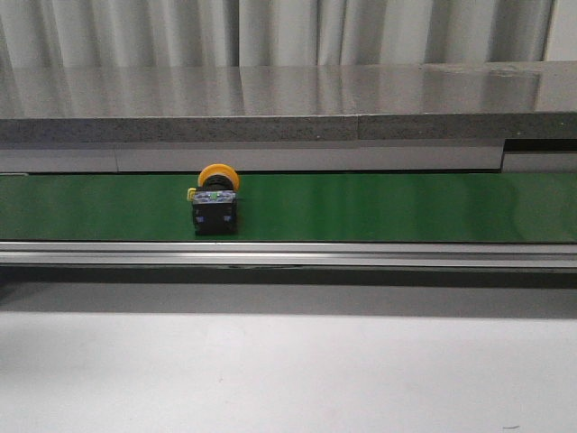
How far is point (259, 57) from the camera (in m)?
1.24
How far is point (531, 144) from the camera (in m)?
0.69
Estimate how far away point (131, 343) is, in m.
0.35
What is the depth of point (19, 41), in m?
1.25
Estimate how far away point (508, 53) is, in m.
1.25
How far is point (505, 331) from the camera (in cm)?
35.2
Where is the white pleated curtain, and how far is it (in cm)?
(34, 33), 127.2 cm
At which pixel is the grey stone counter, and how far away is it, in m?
(325, 118), 0.643 m
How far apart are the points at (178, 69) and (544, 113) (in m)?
0.95
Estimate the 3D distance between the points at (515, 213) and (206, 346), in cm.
28.6
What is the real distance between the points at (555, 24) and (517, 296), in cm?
106.4
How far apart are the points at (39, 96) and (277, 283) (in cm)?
121.1
